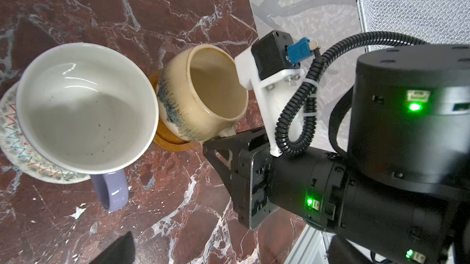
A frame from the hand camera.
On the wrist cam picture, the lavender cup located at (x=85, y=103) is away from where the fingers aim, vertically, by 1.5 centimetres up.
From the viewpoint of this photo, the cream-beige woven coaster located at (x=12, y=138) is 17.5 centimetres away.
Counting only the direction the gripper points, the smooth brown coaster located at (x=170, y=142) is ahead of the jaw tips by 17.9 centimetres.
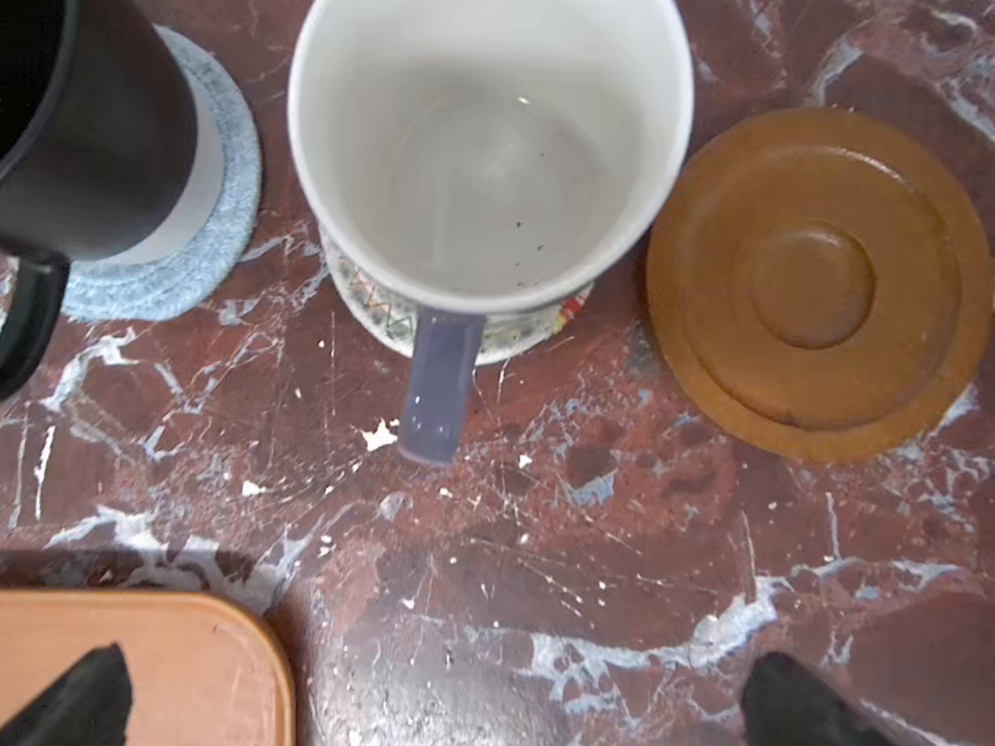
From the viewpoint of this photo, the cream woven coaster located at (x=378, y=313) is 22.0 centimetres away.
